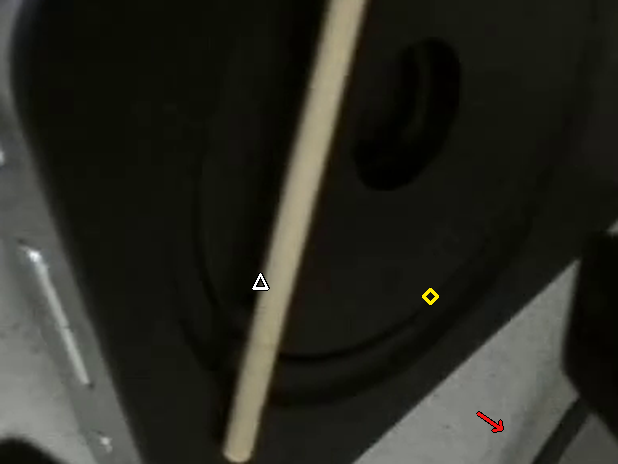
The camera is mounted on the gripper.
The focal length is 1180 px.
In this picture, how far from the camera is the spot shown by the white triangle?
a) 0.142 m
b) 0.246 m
b)
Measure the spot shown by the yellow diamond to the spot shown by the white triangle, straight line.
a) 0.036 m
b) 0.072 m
b)
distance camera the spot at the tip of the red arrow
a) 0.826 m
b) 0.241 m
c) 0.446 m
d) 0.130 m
c)
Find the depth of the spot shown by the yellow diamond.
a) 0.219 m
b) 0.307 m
b)
